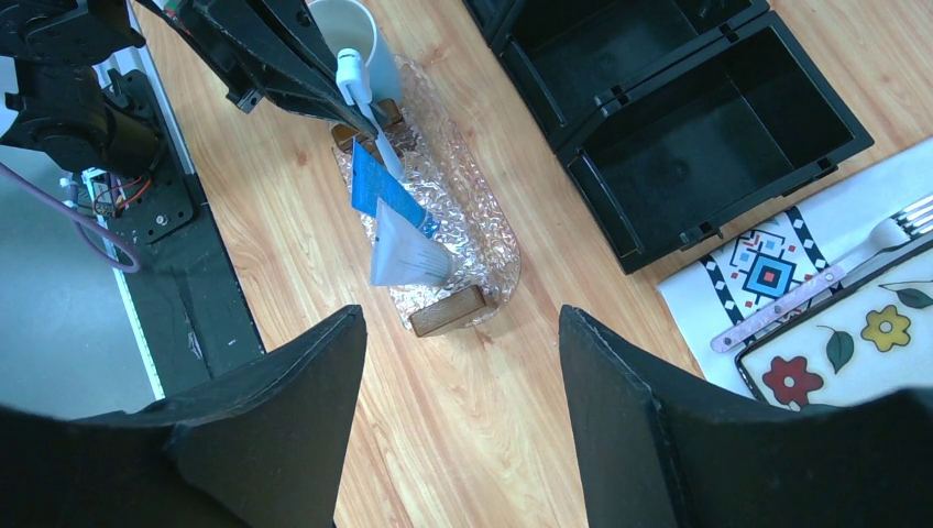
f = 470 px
The pink-handled fork at x=792, y=297 is located 35.4 cm from the end effector's fingertips.
The separation between the fingertips and the black three-compartment organizer at x=682, y=121 measures 36.6 cm.
The left/right gap between the gripper fingers and the white mug at x=352, y=33 measures 9.1 cm left.
The left-right offset of the tray at x=490, y=237 with respect to the end effector is 3.2 cm right.
Relative to my fingers, the toothbrush at x=363, y=94 is on my left.
The toothbrush at x=363, y=94 lies ahead of the gripper tips, along the gripper axis, by 17.7 cm.
